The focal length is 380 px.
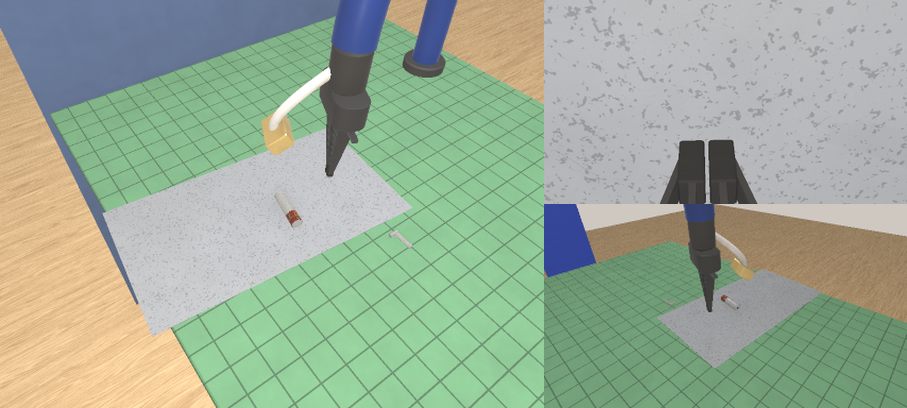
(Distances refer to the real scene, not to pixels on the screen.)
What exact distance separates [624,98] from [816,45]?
0.233ft

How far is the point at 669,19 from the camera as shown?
0.120 metres

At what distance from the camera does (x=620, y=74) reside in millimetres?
131

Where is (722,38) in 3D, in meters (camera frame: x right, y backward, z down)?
(-0.001, -0.126, -0.021)

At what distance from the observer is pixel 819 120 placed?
0.148m

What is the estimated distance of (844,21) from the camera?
12.5cm

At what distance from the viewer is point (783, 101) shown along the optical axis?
5.60 inches

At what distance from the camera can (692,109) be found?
0.142 metres

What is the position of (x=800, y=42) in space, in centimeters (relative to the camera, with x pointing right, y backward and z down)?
(2.5, -12.8, -2.0)

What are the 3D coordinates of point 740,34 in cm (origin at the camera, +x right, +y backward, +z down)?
(0.5, -12.5, -2.3)

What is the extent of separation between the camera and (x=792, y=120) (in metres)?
0.147

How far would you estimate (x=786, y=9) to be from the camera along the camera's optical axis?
0.397 ft

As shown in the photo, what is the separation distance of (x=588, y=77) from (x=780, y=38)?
6.9 centimetres

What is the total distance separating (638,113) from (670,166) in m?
0.030

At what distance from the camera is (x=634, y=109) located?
14.1 centimetres
